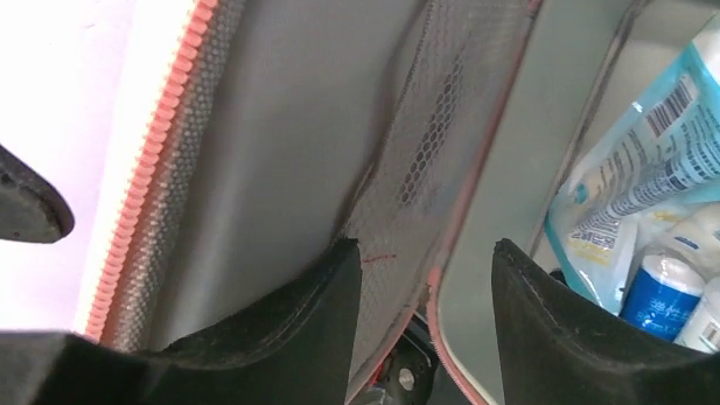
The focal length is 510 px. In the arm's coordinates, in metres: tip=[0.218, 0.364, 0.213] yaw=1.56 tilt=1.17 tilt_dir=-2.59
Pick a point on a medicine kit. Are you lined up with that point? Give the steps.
Medicine kit: at (584, 111)
Going straight down, the gripper lands at: (667, 221)
Gap right in the picture ~ -0.066 m
Gap up in the picture ~ 0.066 m
Picture right, in the arm's axes = (cos(yaw), sin(yaw)) = (cos(1.56), sin(1.56)) = (0.011, 1.000)
Picture up, in the arm's axes = (-sin(yaw), cos(yaw)) = (-1.000, 0.011)
Move = gap right * picture right + gap up * picture up = -0.066 * (0.011, 1.000) + 0.066 * (-1.000, 0.011) = (-0.067, -0.065) m
New position = tip + move = (0.218, 0.364) + (-0.067, -0.065) = (0.151, 0.299) m
Distance to move = sqrt((-0.067)**2 + (-0.065)**2) = 0.093 m
Lined up (within 0.02 m)? 0.093 >= 0.02, so no
